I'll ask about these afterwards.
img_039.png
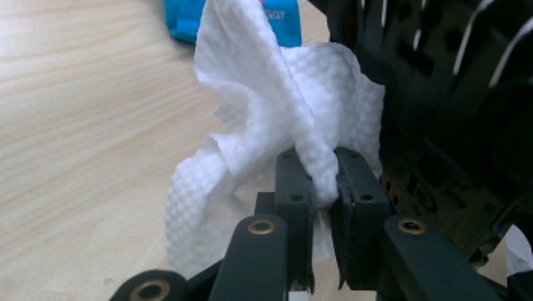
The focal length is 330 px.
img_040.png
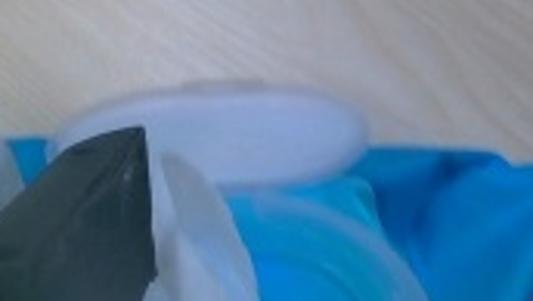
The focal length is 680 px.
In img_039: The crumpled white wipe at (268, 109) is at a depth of 0.102 m.
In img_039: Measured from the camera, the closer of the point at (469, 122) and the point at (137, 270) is the point at (469, 122).
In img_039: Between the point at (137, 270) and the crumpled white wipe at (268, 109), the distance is 0.108 m.
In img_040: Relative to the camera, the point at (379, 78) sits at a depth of 0.232 m.
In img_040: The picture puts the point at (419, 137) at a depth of 0.223 m.
